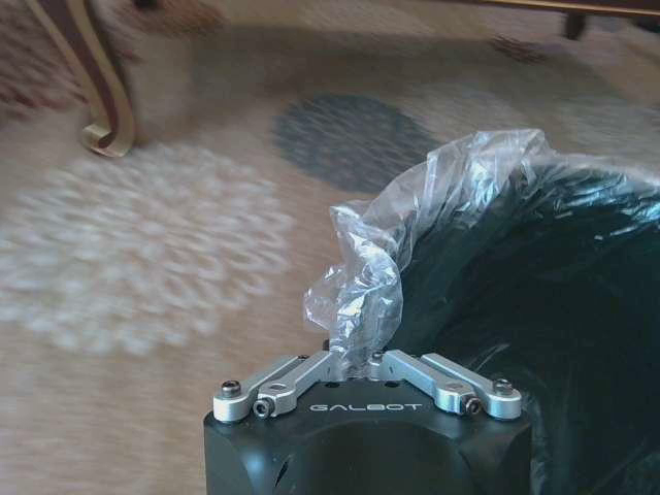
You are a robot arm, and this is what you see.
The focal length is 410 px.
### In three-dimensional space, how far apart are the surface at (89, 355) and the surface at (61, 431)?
Approximately 0.092 m

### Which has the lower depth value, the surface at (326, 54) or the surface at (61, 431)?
The surface at (61, 431)

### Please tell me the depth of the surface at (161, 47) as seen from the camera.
Approximately 1.041 m

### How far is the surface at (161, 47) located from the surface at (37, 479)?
Approximately 0.995 m

